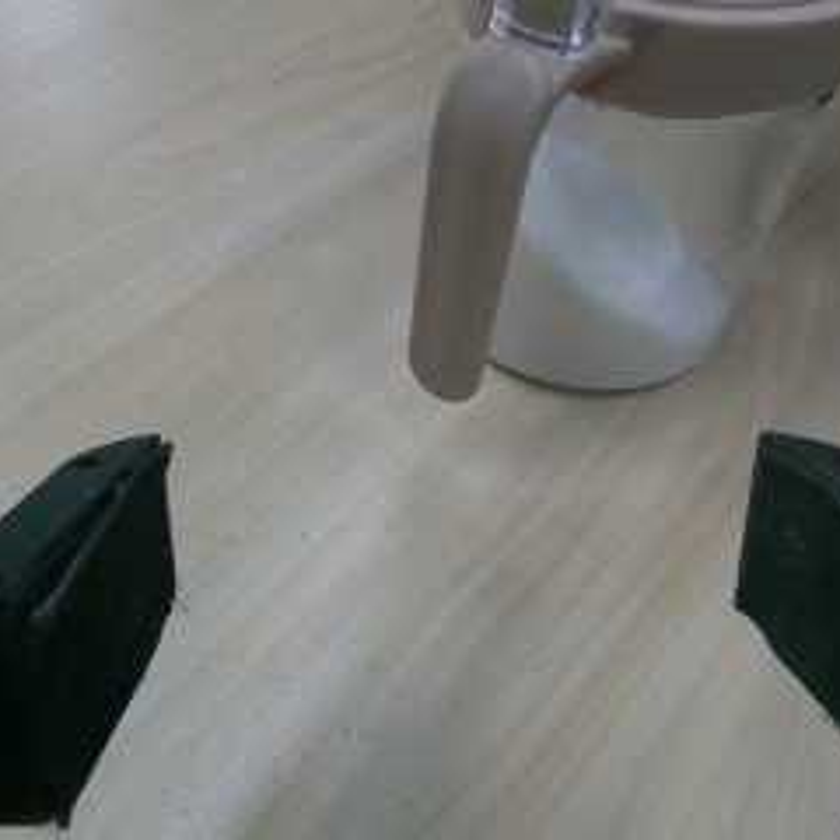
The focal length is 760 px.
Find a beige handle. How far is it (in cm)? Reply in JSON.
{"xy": [509, 82], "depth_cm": 11.6}
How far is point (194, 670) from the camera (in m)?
0.14
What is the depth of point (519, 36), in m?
0.12
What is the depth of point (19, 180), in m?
0.24
